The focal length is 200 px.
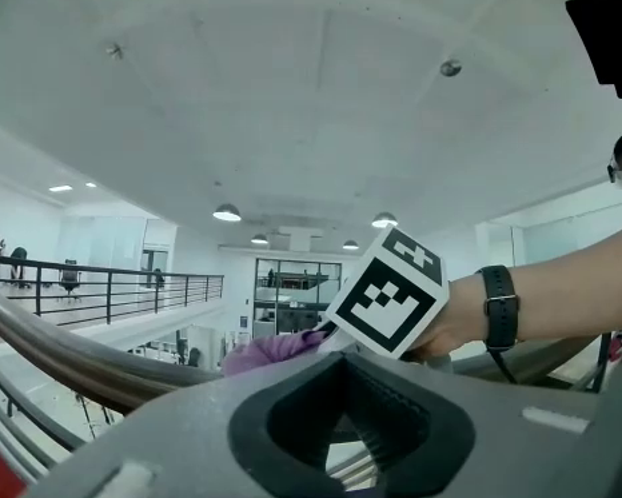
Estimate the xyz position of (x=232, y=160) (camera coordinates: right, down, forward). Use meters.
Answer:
(-1.631, -1.804, 3.938)

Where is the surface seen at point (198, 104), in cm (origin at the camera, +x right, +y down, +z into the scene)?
(-178.9, -220.1, 260.0)

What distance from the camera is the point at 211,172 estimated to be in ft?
13.67

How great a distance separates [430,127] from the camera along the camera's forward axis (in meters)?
2.62

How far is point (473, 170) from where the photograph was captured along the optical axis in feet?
8.63

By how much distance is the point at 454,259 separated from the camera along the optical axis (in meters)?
3.46

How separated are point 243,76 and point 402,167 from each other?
10.430ft

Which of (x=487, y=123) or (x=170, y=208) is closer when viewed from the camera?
(x=487, y=123)

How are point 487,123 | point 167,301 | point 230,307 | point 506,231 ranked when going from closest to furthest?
1. point 487,123
2. point 506,231
3. point 167,301
4. point 230,307

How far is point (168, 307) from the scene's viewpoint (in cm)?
438.2

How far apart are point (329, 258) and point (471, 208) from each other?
17.922 feet

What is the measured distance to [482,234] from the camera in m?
2.88

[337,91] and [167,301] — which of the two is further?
[167,301]

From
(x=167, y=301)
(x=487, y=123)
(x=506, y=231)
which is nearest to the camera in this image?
(x=487, y=123)

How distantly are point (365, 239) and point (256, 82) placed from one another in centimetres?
597.6

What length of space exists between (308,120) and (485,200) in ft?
10.05

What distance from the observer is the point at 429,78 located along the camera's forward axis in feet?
6.10

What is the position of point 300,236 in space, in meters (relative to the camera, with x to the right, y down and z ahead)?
(-0.300, -0.357, 5.988)

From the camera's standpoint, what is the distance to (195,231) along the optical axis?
5535 millimetres

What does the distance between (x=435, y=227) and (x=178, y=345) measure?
9.42 meters

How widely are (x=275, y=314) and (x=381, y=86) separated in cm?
747.3

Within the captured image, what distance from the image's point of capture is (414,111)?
242.7cm
